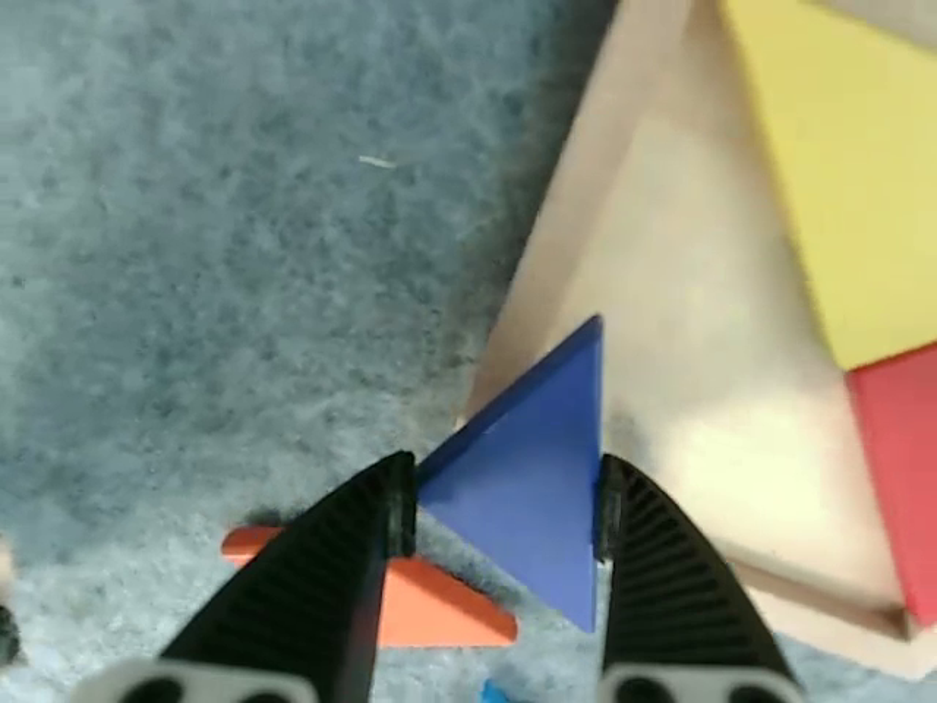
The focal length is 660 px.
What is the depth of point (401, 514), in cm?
10.8
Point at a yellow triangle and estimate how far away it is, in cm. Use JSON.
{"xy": [849, 192], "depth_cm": 10.6}
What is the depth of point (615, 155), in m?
0.109
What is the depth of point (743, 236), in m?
0.119
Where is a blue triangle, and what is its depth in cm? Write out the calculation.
Location: (549, 425)
Edges: (421, 467), (599, 474)
Size in pixels = sqrt((599 - 421)^2 + (474 - 467)^2) = 178 px
Real size: about 3.2 cm
Distance = focal length * real size / size in pixels = 660 * 3.2 / 178 = 11.9 cm
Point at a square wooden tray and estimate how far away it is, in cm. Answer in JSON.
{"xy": [564, 257], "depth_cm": 11.7}
